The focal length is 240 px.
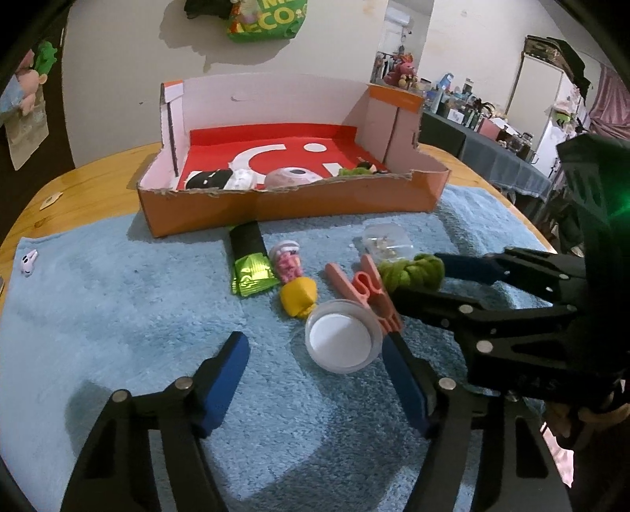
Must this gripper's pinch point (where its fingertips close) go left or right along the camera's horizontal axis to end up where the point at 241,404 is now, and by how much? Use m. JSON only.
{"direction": "left", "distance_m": 0.035}

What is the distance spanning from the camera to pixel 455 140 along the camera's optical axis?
2.337 ft

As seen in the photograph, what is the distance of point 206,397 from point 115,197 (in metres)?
0.28

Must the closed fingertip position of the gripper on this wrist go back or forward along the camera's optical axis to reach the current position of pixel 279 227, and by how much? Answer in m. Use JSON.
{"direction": "forward", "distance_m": 0.055}

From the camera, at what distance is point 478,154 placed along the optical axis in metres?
0.74

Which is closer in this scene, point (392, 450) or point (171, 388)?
point (171, 388)

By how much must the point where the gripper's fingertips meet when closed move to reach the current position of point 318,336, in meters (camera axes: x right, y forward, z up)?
(0.002, -0.004, 0.001)

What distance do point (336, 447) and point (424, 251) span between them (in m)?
0.17

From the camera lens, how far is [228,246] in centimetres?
16.5

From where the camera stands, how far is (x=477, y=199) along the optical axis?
0.977 ft

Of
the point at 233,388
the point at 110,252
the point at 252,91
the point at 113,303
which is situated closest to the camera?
the point at 233,388

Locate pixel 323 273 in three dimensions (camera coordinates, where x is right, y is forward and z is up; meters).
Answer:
(0.006, 0.160, -0.001)

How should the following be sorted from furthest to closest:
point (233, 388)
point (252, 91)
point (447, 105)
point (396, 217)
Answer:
1. point (447, 105)
2. point (252, 91)
3. point (396, 217)
4. point (233, 388)

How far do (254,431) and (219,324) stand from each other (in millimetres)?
61

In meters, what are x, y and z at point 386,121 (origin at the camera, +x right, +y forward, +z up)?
(0.098, 0.277, 0.211)

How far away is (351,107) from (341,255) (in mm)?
280

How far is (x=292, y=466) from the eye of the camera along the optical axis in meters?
0.08

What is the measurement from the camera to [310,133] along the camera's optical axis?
32.5cm

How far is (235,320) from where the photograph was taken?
12.8cm

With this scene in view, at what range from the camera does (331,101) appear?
29.4cm

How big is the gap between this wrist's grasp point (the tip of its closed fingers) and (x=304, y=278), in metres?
0.03

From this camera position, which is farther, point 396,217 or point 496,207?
point 496,207

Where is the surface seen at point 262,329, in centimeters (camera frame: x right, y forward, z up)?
(-2.9, 12.7, -3.1)

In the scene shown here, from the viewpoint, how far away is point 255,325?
128mm

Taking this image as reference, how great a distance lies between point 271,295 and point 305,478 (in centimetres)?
10.2

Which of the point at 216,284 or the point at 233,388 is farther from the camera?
the point at 216,284

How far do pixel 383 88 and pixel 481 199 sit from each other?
0.23m
